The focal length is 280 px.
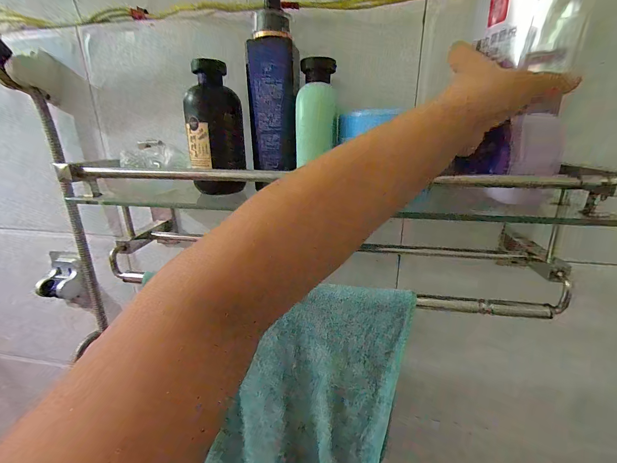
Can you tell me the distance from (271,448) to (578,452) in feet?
2.034

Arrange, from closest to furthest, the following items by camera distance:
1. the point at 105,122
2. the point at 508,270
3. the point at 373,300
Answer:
1. the point at 373,300
2. the point at 508,270
3. the point at 105,122

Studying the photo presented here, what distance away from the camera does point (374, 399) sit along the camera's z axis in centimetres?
34.6

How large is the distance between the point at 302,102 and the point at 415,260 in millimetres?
268

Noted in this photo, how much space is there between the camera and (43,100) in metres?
0.412

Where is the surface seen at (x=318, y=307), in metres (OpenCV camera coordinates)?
(0.011, 0.085, 0.317)

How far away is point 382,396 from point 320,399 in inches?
3.08

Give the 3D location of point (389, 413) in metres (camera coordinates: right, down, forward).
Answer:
(0.099, 0.223, 0.345)

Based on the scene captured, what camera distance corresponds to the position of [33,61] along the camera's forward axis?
0.413 meters

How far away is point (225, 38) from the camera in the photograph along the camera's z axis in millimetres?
365

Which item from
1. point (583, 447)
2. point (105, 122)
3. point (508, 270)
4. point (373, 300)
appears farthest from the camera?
point (583, 447)

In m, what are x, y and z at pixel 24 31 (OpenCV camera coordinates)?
(-0.425, -0.298, 0.423)

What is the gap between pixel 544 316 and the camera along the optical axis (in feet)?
0.921

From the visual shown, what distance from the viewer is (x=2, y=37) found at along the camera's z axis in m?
0.370

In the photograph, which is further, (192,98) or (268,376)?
(268,376)

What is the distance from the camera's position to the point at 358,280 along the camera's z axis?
1.312 ft

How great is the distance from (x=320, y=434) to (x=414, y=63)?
48.7cm

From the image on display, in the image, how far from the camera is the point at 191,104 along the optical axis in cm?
30.9

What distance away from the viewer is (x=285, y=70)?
291 mm

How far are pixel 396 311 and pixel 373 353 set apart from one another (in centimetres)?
6.2

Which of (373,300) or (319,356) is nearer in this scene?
(373,300)

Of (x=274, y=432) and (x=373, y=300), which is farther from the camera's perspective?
(x=274, y=432)

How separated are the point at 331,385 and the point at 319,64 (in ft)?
1.203
